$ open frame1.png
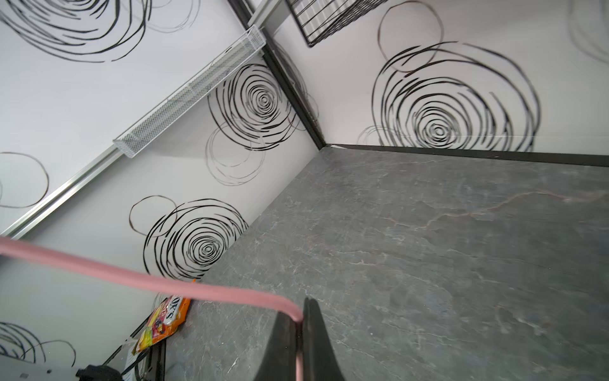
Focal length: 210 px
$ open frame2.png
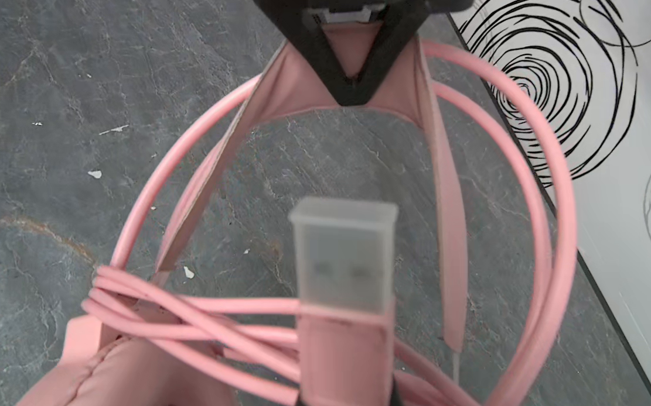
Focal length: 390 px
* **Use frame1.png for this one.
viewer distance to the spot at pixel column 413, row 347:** 10.1 in
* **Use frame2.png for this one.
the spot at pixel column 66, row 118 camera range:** 14.4 in
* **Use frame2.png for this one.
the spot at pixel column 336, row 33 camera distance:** 6.2 in
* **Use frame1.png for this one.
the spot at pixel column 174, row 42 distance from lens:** 22.8 in
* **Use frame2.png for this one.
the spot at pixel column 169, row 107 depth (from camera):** 16.0 in
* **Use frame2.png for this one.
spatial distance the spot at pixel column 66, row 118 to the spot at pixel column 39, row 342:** 7.1 in
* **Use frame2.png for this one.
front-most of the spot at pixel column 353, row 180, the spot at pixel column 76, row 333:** The spot at pixel column 76, row 333
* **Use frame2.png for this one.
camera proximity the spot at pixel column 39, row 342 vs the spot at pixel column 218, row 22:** The spot at pixel column 39, row 342
